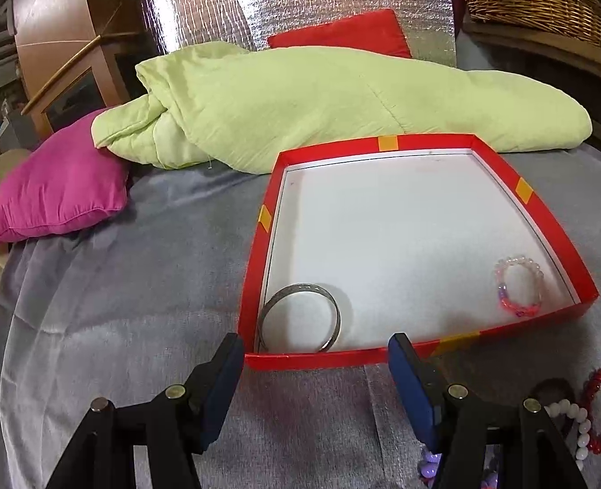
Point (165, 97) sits 321 mm from the camera.
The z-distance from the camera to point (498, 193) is 239 mm.
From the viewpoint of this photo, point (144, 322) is 228 mm away.
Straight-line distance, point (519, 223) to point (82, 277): 579 mm.
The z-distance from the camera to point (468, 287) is 173 mm.
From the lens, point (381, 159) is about 327 mm away.
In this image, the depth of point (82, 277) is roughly 331 mm.
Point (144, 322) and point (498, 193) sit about 392 mm from each other.
